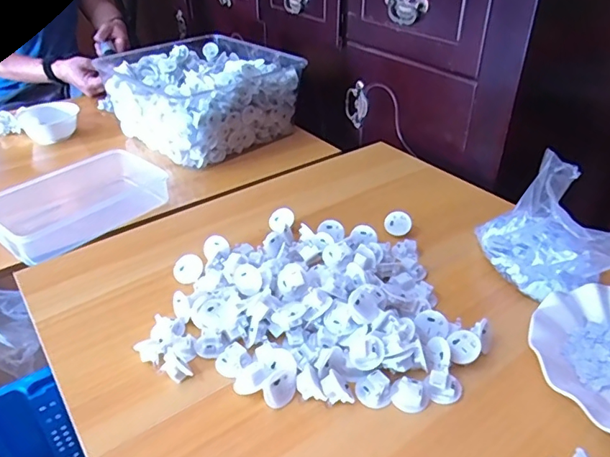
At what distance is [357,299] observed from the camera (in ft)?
1.567

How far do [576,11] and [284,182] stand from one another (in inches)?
32.39

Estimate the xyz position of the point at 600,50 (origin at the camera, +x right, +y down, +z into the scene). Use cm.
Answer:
(66.8, -40.3, 113.9)

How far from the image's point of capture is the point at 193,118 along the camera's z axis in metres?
0.833

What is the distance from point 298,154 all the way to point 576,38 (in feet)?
2.410

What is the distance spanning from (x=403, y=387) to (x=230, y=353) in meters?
0.160

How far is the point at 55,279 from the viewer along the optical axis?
60.4 cm

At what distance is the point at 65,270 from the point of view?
24.41 inches

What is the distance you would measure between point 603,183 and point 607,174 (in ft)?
0.076

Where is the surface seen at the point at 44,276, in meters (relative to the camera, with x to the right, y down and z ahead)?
(-0.312, 0.057, 0.602)

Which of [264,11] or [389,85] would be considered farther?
[264,11]

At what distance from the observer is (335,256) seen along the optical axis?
1.784 ft

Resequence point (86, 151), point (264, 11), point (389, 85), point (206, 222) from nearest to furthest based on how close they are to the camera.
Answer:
point (206, 222) < point (389, 85) < point (86, 151) < point (264, 11)

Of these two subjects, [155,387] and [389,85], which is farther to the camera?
[389,85]

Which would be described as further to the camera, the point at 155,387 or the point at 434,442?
the point at 155,387

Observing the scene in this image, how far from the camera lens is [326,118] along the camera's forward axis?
119.6 cm

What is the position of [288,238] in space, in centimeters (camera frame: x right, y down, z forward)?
(-2.0, 1.3, 61.0)

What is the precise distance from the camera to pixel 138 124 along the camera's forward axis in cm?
93.4

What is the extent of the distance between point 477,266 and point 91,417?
1.434 feet

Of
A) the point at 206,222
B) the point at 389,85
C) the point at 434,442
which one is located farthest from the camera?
the point at 389,85

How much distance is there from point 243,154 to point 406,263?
474 millimetres

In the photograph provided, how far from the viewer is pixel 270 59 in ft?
3.388

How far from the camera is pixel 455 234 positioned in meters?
0.652
